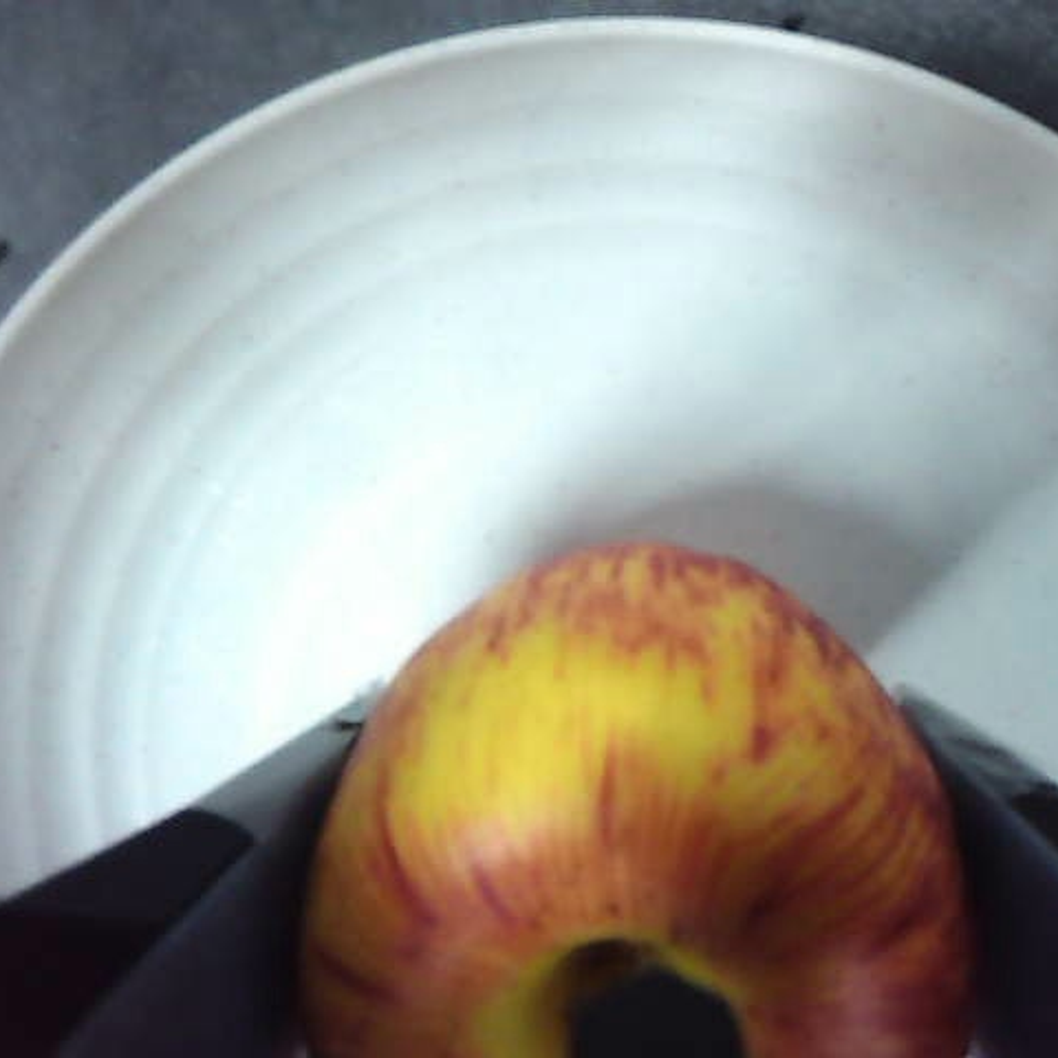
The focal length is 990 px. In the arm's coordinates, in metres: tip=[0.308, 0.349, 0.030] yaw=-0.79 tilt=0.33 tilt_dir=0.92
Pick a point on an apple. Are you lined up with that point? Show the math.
Apple: pixel (635, 884)
Spot straight below the gripper: (640, 718)
Offset right in the image ≈ 0.001 m
Offset up in the image ≈ 0.000 m
Image right, in the arm's axes = (cos(yaw), sin(yaw)) = (cos(-0.79), sin(-0.79)) = (0.704, -0.710)
Image up, in the arm's axes = (-sin(yaw), cos(yaw)) = (0.710, 0.704)
Move = offset right × image right + offset up × image up = 0.001 × (0.704, -0.710) + 0.000 × (0.710, 0.704) = (0.001, -0.001) m
Goal = tip + move = (0.308, 0.349) + (0.001, -0.001) = (0.309, 0.348) m
Distance to move = √(0.001² + (-0.001)²) = 0.001 m
Lined up (within 0.02 m)? 0.001 < 0.02, so yes
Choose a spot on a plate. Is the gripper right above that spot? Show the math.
Plate: pixel (362, 331)
Spot straight below the gripper: (640, 718)
Offset right in the image ≈ -0.038 m
Offset up in the image ≈ 0.051 m
Image right, in the arm's axes = (cos(yaw), sin(yaw)) = (cos(-0.79), sin(-0.79)) = (0.704, -0.710)
Image up, in the arm's axes = (-sin(yaw), cos(yaw)) = (0.710, 0.704)
Move = offset right × image right + offset up × image up = -0.038 × (0.704, -0.710) + 0.051 × (0.710, 0.704) = (0.009, 0.063) m
Goal = tip + move = (0.308, 0.349) + (0.009, 0.063) = (0.317, 0.412) m
Distance to move = √(0.009² + 0.063²) = 0.064 m
Lined up (within 0.02 m)? 0.064 ≥ 0.02, so no
